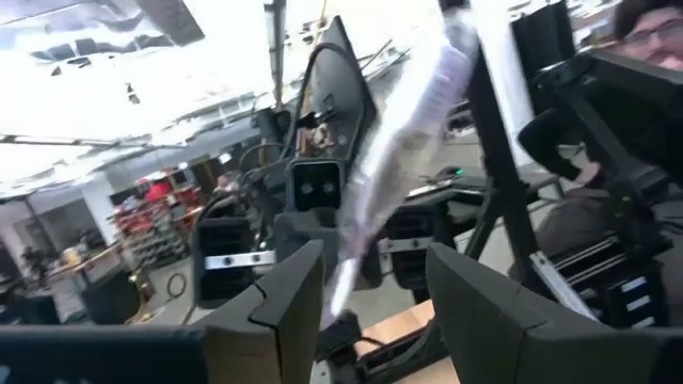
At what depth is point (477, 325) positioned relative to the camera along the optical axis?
75mm

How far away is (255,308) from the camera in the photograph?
0.212 ft

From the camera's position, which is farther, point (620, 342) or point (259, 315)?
point (259, 315)

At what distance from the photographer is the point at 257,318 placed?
6.1 centimetres

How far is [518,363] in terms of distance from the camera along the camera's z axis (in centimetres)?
6.1

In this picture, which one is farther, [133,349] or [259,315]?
[259,315]

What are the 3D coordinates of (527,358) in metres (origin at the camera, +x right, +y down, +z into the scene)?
(0.031, 0.028, 0.058)

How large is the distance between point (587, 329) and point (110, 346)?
0.221 ft

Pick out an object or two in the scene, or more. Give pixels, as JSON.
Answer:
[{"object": "brush", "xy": [411, 149]}]

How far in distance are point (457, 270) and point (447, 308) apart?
12 mm

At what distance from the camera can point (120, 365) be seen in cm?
3.6

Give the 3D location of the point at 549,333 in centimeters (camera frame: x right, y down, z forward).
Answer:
(3.3, 2.2, 5.5)

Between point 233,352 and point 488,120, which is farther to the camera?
point 488,120

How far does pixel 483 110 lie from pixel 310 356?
0.560 metres

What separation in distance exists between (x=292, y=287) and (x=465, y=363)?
0.147ft

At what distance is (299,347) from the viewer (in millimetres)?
76

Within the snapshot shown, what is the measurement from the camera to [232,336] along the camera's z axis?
41 millimetres

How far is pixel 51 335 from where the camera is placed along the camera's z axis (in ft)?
0.114
